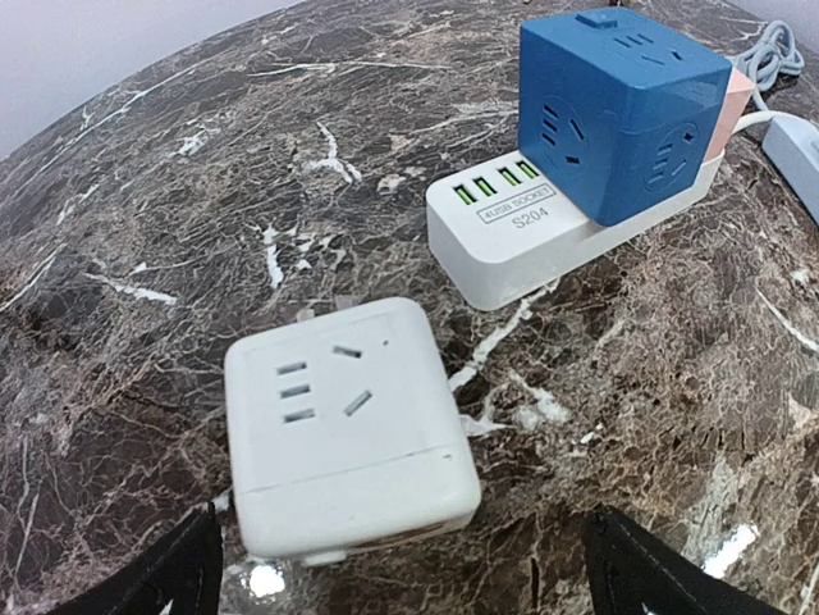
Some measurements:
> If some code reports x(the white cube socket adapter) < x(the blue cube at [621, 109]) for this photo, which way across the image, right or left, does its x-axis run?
right
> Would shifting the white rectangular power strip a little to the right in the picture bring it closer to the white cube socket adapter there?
no
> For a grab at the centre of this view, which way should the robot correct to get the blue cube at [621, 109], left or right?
right
